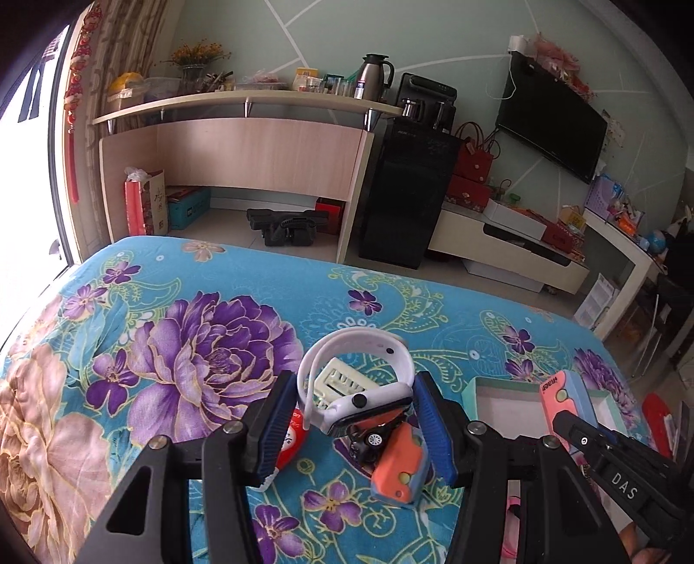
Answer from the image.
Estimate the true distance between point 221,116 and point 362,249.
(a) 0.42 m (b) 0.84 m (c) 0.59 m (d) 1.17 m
d
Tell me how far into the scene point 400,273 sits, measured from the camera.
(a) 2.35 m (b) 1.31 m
b
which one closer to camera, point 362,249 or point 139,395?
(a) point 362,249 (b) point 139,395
b
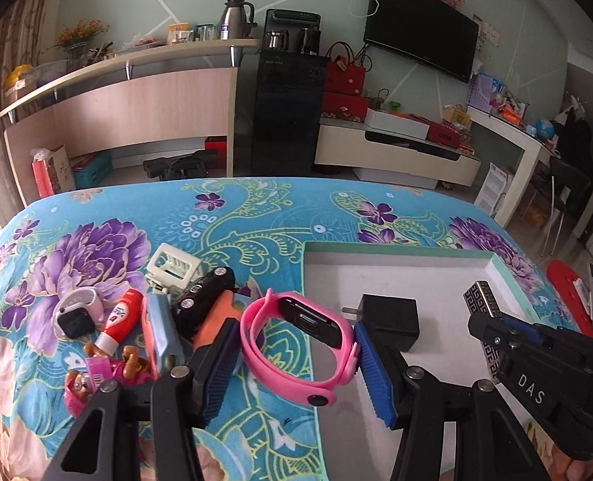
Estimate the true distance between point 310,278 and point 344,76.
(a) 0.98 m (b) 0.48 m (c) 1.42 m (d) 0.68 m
c
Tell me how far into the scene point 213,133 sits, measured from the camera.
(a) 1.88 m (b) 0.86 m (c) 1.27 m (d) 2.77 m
c
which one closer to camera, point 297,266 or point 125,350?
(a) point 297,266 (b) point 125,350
b
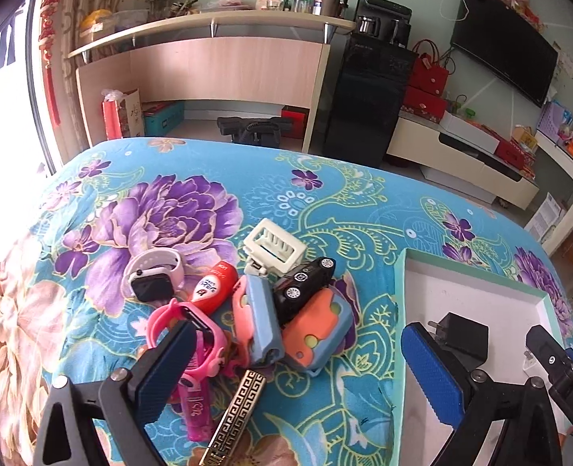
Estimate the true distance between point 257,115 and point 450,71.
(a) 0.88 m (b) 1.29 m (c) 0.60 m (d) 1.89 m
b
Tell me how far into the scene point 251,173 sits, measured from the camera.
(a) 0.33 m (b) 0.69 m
a
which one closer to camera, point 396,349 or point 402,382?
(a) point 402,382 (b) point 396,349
a
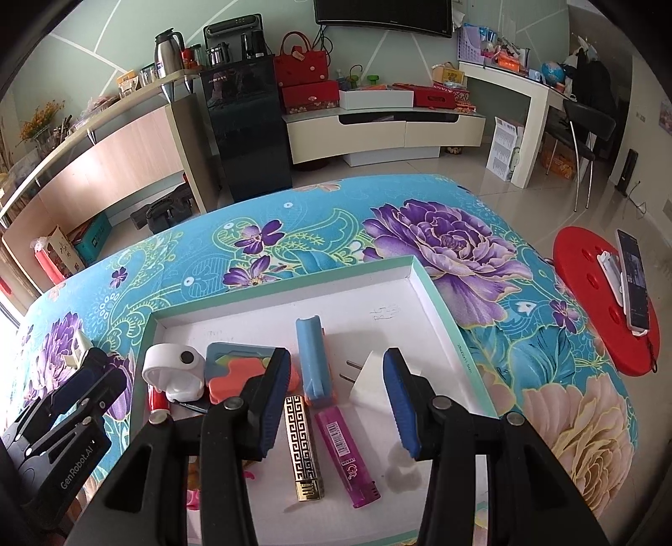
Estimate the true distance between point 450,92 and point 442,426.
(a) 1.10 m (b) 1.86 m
b
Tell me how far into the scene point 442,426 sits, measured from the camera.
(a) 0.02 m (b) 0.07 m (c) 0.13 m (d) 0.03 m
b
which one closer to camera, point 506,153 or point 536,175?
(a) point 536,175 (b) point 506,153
b
